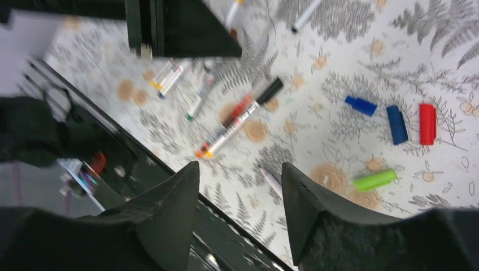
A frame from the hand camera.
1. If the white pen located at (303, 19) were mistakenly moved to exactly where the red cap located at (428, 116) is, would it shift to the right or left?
right
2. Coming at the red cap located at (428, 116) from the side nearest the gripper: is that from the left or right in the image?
left
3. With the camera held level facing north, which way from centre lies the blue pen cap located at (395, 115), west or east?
east
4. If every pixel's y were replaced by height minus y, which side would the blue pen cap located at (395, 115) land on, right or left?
right
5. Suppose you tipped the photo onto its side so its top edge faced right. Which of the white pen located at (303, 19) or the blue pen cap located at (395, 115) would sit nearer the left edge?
the blue pen cap
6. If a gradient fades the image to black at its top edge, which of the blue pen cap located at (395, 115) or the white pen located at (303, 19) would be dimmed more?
the white pen
